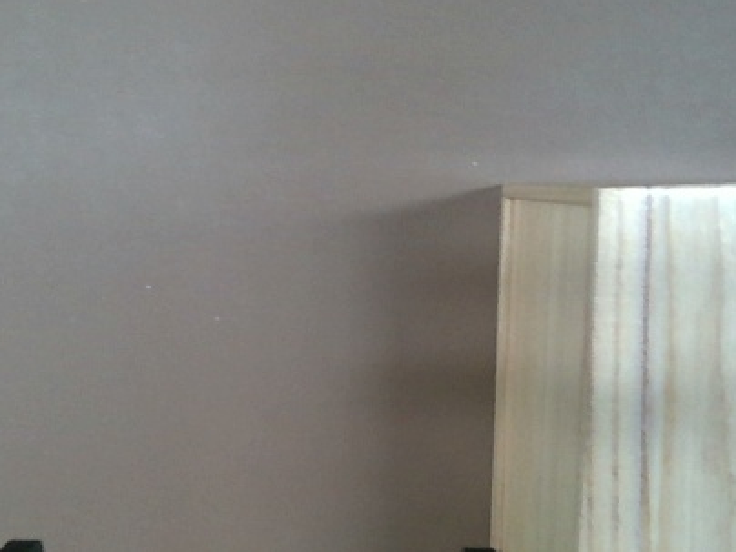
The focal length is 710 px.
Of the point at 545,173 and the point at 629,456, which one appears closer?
the point at 629,456

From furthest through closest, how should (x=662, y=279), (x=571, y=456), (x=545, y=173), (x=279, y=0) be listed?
1. (x=545, y=173)
2. (x=279, y=0)
3. (x=571, y=456)
4. (x=662, y=279)

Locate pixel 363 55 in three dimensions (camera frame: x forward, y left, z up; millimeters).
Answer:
(598, 5, 181)

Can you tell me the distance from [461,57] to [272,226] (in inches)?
8.29

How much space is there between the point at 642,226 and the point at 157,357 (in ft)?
1.342

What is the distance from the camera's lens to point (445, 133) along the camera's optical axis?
0.613 metres

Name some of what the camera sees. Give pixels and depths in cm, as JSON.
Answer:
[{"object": "wooden box", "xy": [693, 421], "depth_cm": 43.4}]

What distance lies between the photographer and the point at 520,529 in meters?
0.574

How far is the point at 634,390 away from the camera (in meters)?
0.428

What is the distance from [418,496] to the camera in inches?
25.83

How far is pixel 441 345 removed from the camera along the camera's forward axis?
25.12 inches

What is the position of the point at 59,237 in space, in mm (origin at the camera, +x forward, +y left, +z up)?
(594, 269, 34)

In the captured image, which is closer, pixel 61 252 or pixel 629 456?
pixel 629 456

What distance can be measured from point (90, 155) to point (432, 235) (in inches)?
11.86

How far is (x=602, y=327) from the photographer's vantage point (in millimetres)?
421

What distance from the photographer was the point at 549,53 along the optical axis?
2.007ft

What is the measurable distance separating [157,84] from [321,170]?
6.07 inches

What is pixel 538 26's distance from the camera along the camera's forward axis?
1.994ft
